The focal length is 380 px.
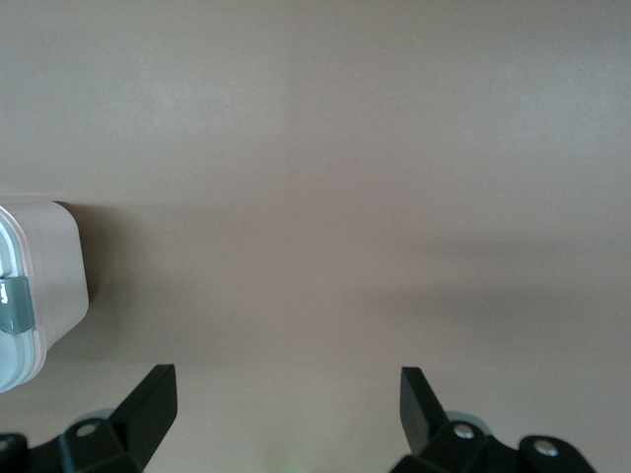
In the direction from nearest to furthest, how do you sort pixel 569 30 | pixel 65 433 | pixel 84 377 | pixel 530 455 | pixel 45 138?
pixel 530 455 → pixel 65 433 → pixel 569 30 → pixel 45 138 → pixel 84 377

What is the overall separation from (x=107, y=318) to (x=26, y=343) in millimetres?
156

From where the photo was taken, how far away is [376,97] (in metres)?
0.507

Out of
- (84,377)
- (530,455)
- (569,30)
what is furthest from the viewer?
(84,377)

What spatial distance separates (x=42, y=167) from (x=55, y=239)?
128 mm

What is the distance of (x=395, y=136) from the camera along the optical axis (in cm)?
51.8

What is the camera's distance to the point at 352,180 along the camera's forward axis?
53.3 cm

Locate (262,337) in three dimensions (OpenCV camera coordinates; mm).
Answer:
(-86, 154, 590)

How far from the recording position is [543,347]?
57.7 cm

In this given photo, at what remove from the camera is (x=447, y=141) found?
51.7 centimetres

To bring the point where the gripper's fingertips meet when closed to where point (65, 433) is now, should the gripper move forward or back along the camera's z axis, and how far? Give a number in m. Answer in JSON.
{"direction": "back", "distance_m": 0.047}

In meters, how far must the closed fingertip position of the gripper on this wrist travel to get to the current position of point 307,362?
0.454

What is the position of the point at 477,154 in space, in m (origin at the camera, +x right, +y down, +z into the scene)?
(0.218, -0.115, 0.519)

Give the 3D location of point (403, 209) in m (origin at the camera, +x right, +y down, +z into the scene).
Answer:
(0.121, -0.040, 0.539)

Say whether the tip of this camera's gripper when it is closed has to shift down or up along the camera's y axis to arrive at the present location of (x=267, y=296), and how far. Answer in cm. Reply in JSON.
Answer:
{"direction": "down", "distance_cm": 2.8}

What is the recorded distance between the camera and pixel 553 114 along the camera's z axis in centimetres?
50.4

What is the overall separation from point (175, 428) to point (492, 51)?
0.742 metres

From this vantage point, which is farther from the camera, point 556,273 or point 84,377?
point 84,377

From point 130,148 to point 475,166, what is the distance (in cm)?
48.1

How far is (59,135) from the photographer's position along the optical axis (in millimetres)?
532

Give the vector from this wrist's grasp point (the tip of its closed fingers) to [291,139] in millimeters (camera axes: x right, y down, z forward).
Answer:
(-26, -195, 359)

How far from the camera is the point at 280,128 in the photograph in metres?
0.520

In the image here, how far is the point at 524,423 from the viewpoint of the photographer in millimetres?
607

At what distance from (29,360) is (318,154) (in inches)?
17.12

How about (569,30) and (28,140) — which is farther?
(28,140)

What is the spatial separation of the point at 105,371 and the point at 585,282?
2.474 ft
